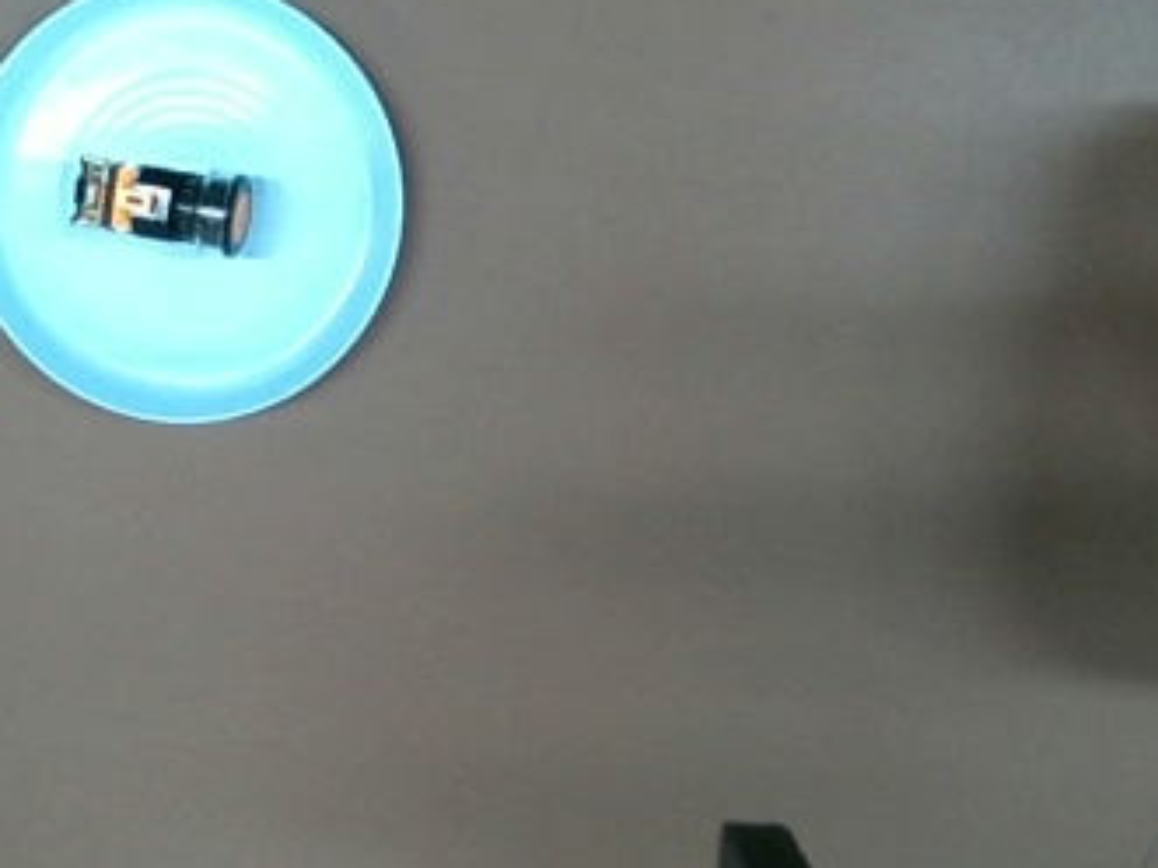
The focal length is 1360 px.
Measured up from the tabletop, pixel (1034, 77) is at 0.000 m.
